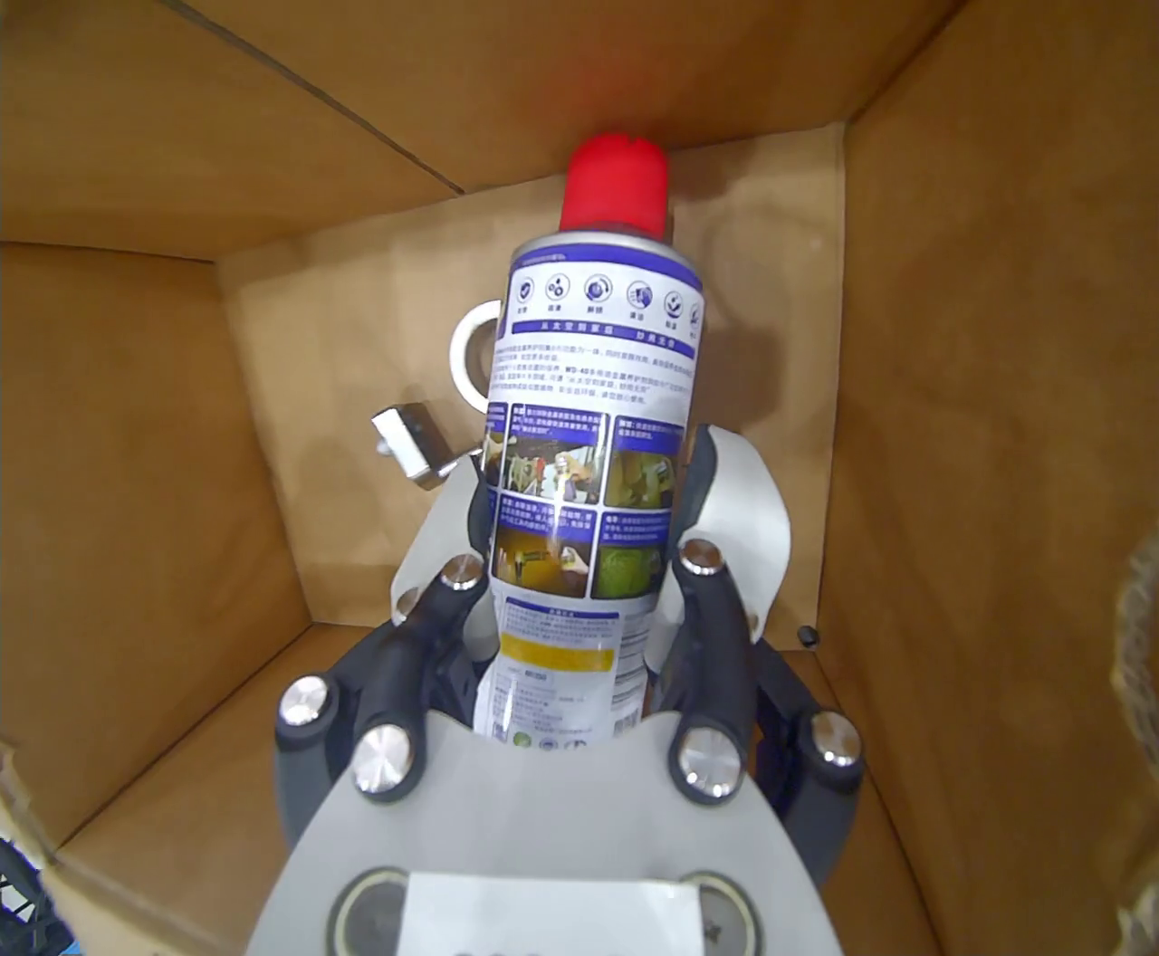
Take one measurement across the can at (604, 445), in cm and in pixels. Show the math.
Actual span: about 5.4 cm
Opposite edges: (485, 428), (679, 456)
Span in pixels = sqrt((679 - 485)^2 + (456 - 428)^2) = 196 px
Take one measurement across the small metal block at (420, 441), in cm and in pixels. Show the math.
Actual span: about 2.5 cm
Opposite edges: (393, 457), (439, 430)
Span in pixels = sqrt((439 - 393)^2 + (457 - 430)^2) = 53 px
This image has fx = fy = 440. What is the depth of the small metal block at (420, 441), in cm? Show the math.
Distance = focal length * actual span / span in pixels = 440 * 2.5 / 53 = 20.8 cm
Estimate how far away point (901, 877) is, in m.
0.115
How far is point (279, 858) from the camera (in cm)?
13.7
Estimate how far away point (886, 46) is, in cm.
10.0
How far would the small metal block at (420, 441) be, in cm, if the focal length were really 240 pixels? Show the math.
Distance = focal length * actual span / span in pixels = 240 * 2.5 / 53 = 11.3 cm
